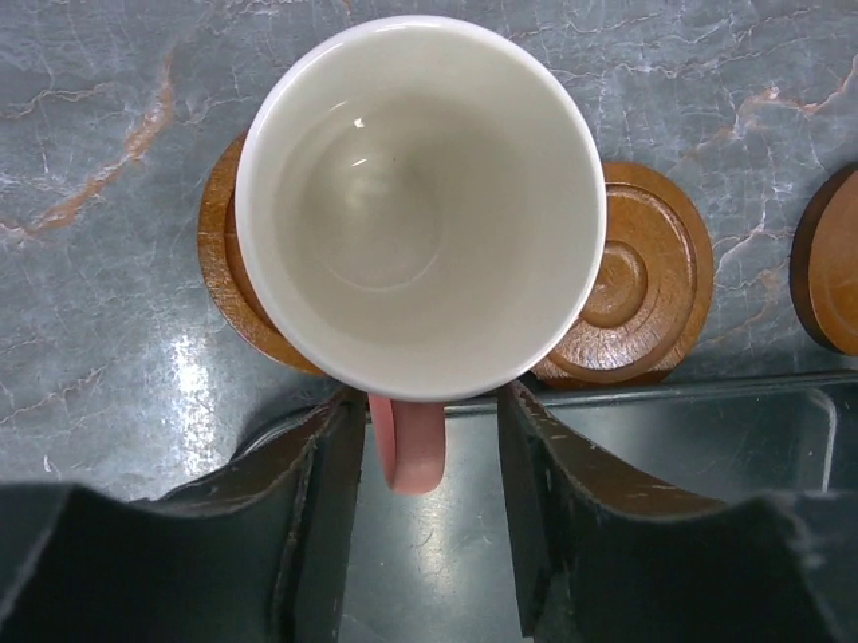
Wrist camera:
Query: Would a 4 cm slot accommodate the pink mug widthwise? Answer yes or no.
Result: no
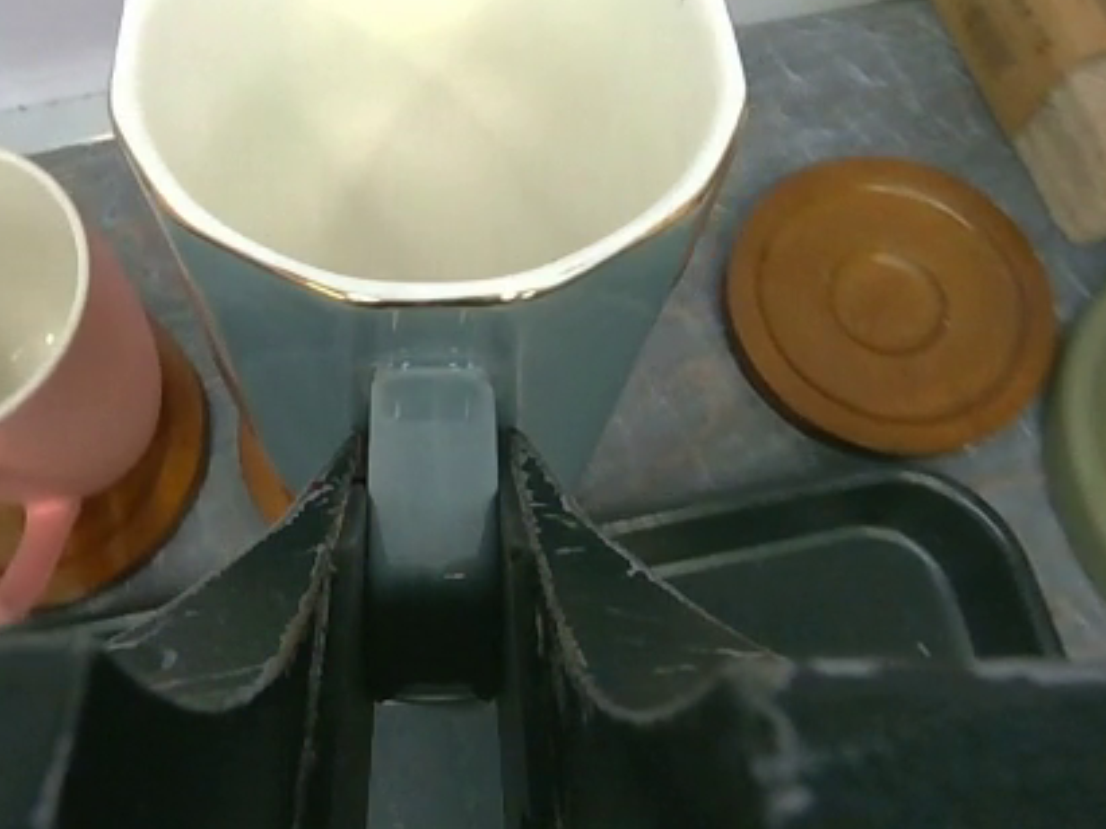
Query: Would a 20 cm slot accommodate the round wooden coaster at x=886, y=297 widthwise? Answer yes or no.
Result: yes
